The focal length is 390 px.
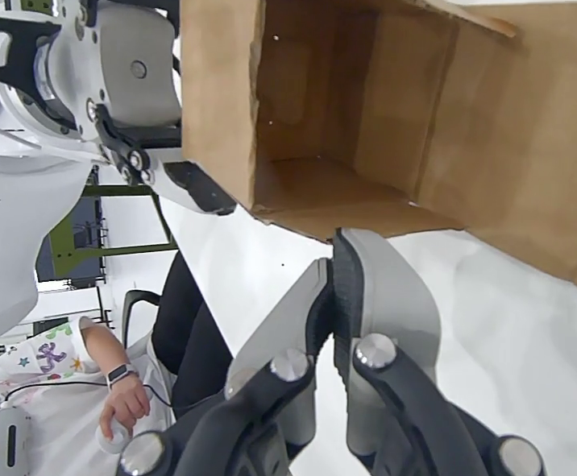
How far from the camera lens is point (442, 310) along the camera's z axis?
16.7 cm

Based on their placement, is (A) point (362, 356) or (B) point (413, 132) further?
(B) point (413, 132)

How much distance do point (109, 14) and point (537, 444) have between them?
0.258 meters

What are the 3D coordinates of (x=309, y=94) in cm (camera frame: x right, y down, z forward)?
(0.9, -7.2, 19.7)

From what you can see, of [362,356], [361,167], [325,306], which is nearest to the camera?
[362,356]

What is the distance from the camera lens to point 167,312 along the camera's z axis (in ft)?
2.941

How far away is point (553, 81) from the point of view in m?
0.111

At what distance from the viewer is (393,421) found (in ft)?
0.243

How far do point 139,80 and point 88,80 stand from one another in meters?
0.026

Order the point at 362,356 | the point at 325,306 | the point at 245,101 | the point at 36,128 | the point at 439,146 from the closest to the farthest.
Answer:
1. the point at 362,356
2. the point at 325,306
3. the point at 245,101
4. the point at 439,146
5. the point at 36,128

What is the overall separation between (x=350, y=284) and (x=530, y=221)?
0.074 metres

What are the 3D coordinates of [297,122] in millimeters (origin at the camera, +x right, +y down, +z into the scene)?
(3, -59, 198)

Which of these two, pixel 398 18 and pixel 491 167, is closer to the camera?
pixel 491 167

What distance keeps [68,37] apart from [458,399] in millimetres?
264

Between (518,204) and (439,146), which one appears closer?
(518,204)

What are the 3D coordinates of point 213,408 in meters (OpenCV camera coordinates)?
(-0.016, 0.034, 0.078)

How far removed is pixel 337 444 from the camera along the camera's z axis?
0.274 meters

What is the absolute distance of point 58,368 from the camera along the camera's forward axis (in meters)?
0.903

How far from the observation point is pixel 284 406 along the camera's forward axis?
79mm

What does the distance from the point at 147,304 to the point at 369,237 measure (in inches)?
41.14

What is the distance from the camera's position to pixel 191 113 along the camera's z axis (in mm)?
170

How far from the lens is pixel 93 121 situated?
209 millimetres

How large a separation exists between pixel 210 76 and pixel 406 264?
0.102 metres
